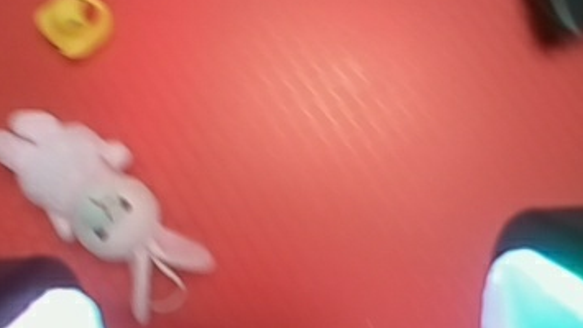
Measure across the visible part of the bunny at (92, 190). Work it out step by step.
Physical size ≈ 9.0 cm
Endpoints: (24, 110), (154, 264)
Apparent size = sqrt((154 - 24)^2 + (264 - 110)^2) = 202 px
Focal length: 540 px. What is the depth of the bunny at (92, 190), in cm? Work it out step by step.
Distance = focal length * physical size / apparent size = 540 * 9.0 / 202 = 24.1 cm
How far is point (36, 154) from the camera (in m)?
0.231
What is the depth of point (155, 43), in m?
0.270
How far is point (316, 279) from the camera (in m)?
0.253
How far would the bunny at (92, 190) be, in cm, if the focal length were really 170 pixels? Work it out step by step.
Distance = focal length * physical size / apparent size = 170 * 9.0 / 202 = 7.6 cm
